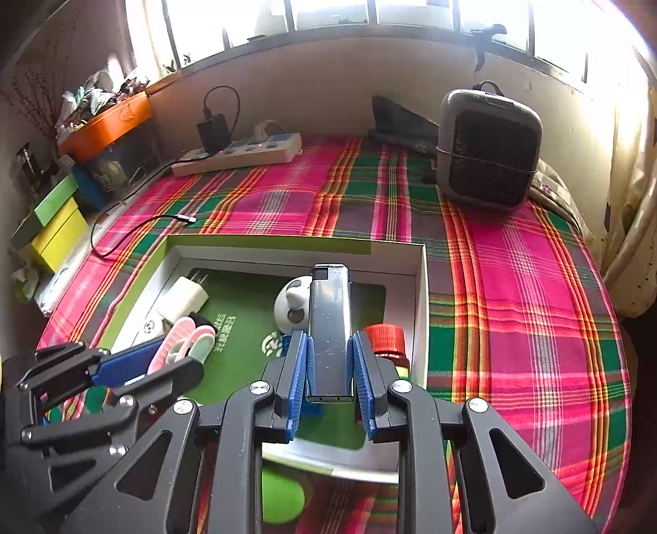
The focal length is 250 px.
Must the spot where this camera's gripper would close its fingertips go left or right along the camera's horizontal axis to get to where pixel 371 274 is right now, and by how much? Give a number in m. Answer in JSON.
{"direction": "right", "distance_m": 0.033}

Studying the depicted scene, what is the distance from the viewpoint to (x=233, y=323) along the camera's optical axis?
18.5 centimetres

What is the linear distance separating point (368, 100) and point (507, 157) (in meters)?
0.265

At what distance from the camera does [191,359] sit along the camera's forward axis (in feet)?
0.360

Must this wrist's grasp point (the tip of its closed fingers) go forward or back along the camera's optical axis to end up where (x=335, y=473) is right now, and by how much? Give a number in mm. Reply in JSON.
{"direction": "back", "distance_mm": 39}

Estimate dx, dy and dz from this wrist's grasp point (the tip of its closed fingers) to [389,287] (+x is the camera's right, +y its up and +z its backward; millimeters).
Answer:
(46, 28, -57)

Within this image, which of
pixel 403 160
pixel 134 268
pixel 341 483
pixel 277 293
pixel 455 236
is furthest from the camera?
pixel 403 160

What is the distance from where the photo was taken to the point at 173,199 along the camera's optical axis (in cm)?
34.9

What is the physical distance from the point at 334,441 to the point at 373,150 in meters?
0.388

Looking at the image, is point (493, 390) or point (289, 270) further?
point (289, 270)

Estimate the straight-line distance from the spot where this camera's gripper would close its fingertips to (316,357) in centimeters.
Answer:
1.6

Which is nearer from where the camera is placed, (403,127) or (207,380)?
(207,380)

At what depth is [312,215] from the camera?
26.1 centimetres

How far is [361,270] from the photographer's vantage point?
19.3cm

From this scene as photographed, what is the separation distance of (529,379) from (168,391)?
0.734ft

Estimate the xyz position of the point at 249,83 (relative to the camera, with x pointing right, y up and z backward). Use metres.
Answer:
(-0.147, 0.362, -0.358)

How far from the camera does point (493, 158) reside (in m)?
0.195

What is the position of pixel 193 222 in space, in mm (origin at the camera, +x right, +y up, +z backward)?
(-170, 69, -285)

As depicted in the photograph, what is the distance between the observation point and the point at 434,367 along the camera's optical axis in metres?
0.149

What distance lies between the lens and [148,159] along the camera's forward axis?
46.7 centimetres

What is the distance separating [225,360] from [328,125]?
41.5 cm

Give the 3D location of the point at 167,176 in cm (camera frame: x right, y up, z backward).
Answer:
(-33.6, 20.9, -42.6)

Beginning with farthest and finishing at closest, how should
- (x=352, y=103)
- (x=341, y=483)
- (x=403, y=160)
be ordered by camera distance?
(x=352, y=103) → (x=403, y=160) → (x=341, y=483)

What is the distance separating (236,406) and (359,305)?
127 mm

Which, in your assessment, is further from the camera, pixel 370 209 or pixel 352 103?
pixel 352 103

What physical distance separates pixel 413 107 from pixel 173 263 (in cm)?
41.7

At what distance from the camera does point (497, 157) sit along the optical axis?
0.192 metres
